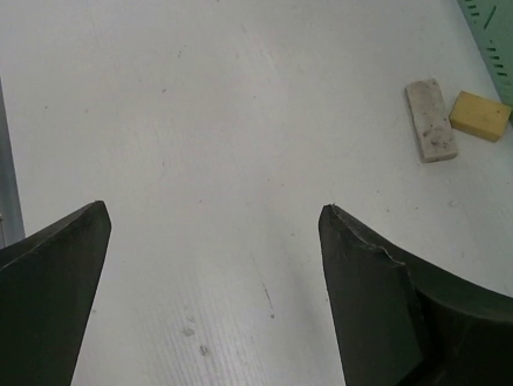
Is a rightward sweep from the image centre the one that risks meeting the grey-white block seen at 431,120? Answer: Yes
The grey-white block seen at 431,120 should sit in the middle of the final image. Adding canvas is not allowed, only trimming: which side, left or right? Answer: Left
